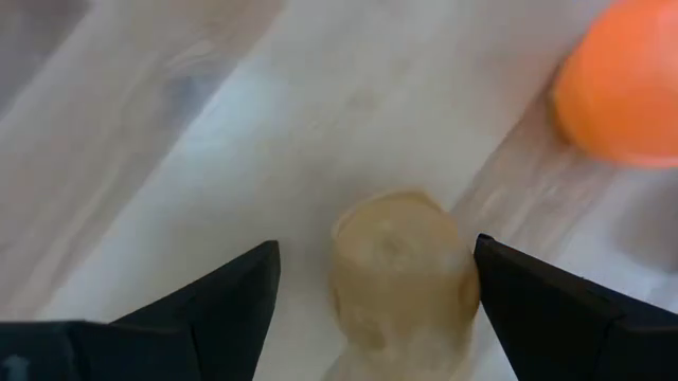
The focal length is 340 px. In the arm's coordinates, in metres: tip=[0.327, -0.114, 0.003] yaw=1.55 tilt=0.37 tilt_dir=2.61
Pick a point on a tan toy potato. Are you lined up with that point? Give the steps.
Tan toy potato: at (404, 276)
Going straight down, the gripper lands at: (374, 254)
Offset right in the picture ≈ 0.003 m
Offset up in the picture ≈ -0.003 m
Picture right, in the arm's axes = (cos(yaw), sin(yaw)) = (cos(1.55), sin(1.55)) = (0.021, 1.000)
Picture up, in the arm's axes = (-sin(yaw), cos(yaw)) = (-1.000, 0.021)
Move = offset right · picture right + offset up · picture up = 0.003 · (0.021, 1.000) + (-0.003) · (-1.000, 0.021) = (0.003, 0.003) m
Goal = tip + move = (0.327, -0.114) + (0.003, 0.003) = (0.330, -0.111) m
Length of the move = √(0.003² + 0.003²) = 0.004 m
Lined up (within 0.02 m)? 0.004 < 0.02, so yes
